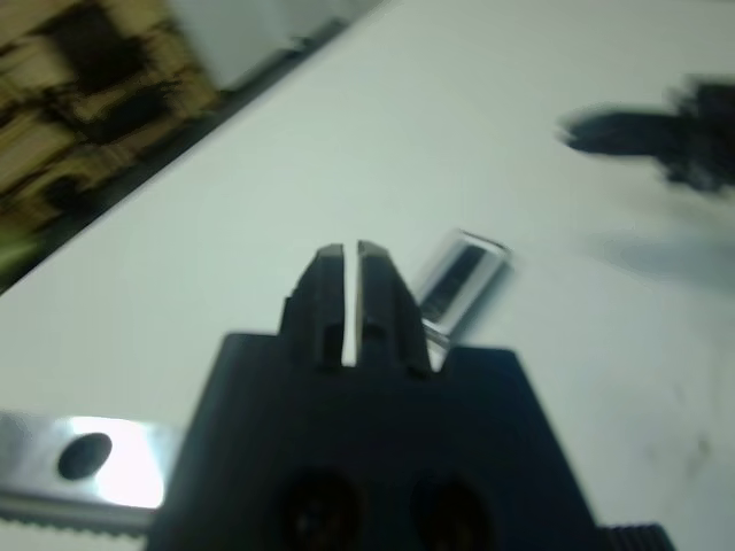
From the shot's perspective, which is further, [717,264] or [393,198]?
[393,198]

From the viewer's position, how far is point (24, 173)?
1945mm

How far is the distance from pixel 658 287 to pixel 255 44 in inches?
118.41

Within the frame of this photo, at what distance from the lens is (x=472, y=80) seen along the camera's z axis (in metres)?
0.516

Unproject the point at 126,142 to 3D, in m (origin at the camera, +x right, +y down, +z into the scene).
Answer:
(-1.436, -0.873, 2.200)

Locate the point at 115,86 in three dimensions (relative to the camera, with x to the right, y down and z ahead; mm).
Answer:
(-1397, -1147, 2021)

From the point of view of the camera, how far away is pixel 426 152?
0.444m

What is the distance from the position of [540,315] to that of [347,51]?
70.0 centimetres

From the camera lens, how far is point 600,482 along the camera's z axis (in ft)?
0.674

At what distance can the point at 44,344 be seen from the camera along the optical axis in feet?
1.410

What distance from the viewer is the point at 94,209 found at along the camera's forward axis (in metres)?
2.123

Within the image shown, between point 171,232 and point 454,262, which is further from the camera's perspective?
point 171,232

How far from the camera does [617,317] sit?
260 millimetres

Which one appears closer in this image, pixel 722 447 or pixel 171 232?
pixel 722 447

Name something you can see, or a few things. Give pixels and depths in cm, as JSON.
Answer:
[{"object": "box", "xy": [459, 277], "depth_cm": 29.7}]

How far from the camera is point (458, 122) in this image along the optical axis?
462 mm

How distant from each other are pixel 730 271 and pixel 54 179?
2815 mm

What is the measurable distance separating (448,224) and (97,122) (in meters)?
2.414
